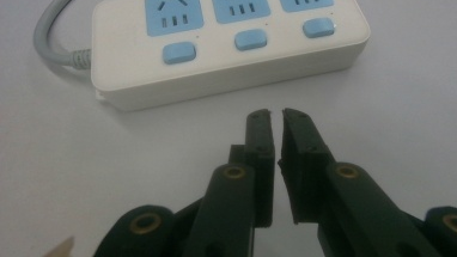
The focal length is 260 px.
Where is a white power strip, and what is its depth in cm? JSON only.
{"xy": [196, 41], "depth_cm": 15.3}
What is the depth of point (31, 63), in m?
0.18
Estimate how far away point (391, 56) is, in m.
0.19
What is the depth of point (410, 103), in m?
0.17
